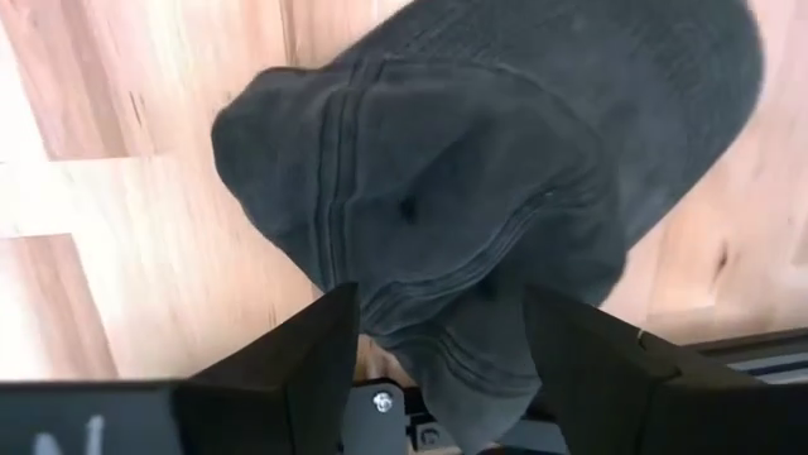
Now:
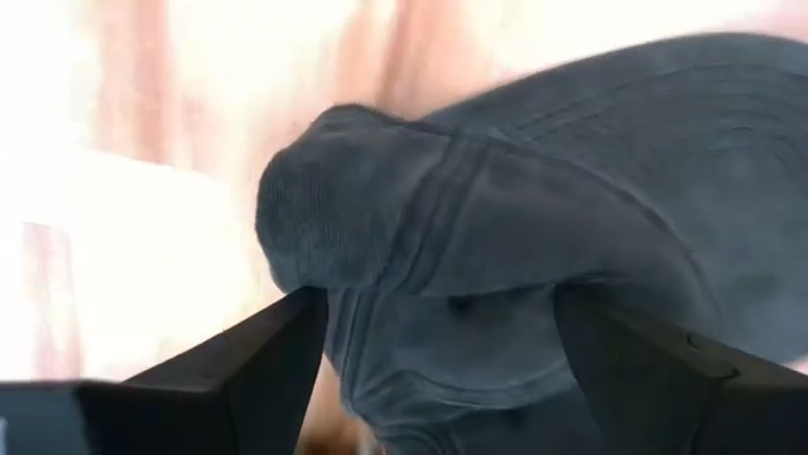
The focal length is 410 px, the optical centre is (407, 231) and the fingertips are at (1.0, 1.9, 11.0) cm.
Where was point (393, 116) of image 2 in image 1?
[304, 68]
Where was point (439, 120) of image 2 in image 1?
[342, 60]
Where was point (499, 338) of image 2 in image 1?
[442, 225]
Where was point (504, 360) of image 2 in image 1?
[451, 242]
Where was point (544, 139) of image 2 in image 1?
[426, 49]
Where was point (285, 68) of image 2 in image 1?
[205, 50]
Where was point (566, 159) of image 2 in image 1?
[445, 58]
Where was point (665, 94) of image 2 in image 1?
out of view
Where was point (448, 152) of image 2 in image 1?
[352, 78]
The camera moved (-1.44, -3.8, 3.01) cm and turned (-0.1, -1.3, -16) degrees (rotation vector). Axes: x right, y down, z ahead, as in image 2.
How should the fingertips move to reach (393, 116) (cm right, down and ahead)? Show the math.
Same point in image 1: (304, 68)
Lens distortion: small
With the camera's turn undone = (304, 68) rotated by (0.1, 1.3, 16) degrees = (362, 47)
Parallax in y = 47 - 116 = -69 px
Pixels from centre = 47 - 231 = -184 px
Depth = (focal length × move down - pixels from centre × move ahead) / parallax = (410 × (-3.8) - (-184) × 3.01) / (-69) = (-1558 - (-553.84)) / (-69) = -1004.16 / (-69) = 14.6 cm
Right of the camera = (x - centre x) × depth / focal length = (393 - 407) × 14.6 / 410 = -0.5 cm
Down from the camera = (y - centre y) × depth / focal length = (116 - 231) × 14.6 / 410 = -4.1 cm
Offset = (right, down, depth) - fingertips = (-0.5, -4.1, 14.6) - (1.0, 1.9, 11.0) = (-1.5, -6.0, 3.6) cm
If I closed now, would that point be between the fingertips? no
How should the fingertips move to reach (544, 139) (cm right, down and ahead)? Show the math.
Same point in image 1: (426, 49)
Lens distortion: small
With the camera's turn undone = (426, 49) rotated by (0.1, 1.3, 16) degrees = (485, 61)
Parallax in y = 61 - 139 = -78 px
Pixels from centre = 61 - 231 = -170 px
Depth = (focal length × move down - pixels from centre × move ahead) / parallax = (410 × (-3.8) - (-170) × 3.01) / (-78) = (-1558 - (-511.7)) / (-78) = -1046.3 / (-78) = 13.4 cm
Right of the camera = (x - centre x) × depth / focal length = (544 - 407) × 13.4 / 410 = 4.5 cm
Down from the camera = (y - centre y) × depth / focal length = (139 - 231) × 13.4 / 410 = -3.0 cm
Offset = (right, down, depth) - fingertips = (4.5, -3.0, 13.4) - (1.0, 1.9, 11.0) = (3.5, -4.9, 2.4) cm
If I closed now, would that point be between the fingertips? no
